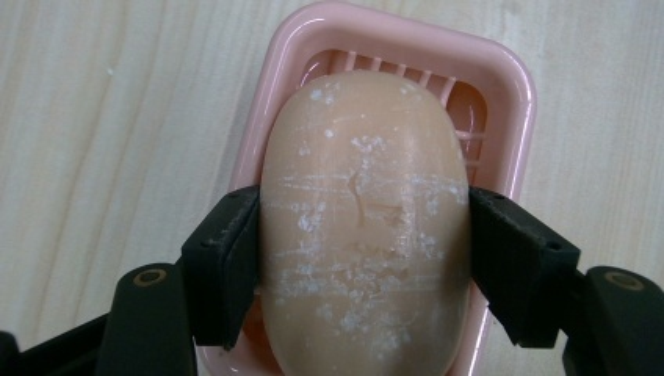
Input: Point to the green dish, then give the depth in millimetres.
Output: no green dish in view
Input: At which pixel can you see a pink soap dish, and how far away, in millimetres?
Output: (520, 101), 107mm
